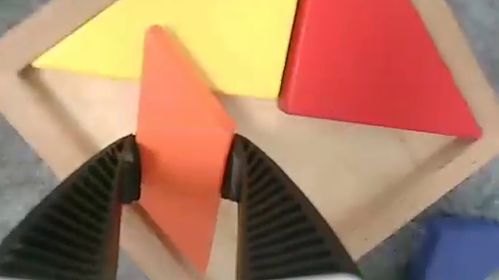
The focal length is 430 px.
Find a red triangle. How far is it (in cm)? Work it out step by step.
Position in the image: (356, 43)
Edges: (284, 69), (409, 1)
Apparent span = sqrt((409 - 284)^2 + (69 - 1)^2) = 142 px
Physical span ≈ 4.2 cm
Depth = focal length * physical span / apparent span = 430 * 4.2 / 142 = 12.7 cm
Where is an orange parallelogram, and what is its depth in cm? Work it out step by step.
Position in the image: (179, 129)
Edges: (138, 145), (227, 152)
Apparent span = sqrt((227 - 138)^2 + (152 - 145)^2) = 89 px
Physical span ≈ 2.4 cm
Depth = focal length * physical span / apparent span = 430 * 2.4 / 89 = 11.6 cm
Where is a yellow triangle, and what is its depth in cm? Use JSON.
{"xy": [212, 6], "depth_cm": 11.9}
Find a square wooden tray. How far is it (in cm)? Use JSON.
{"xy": [12, 92], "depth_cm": 11.5}
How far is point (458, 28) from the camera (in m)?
0.133
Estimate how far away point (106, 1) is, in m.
0.116
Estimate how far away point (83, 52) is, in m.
0.116
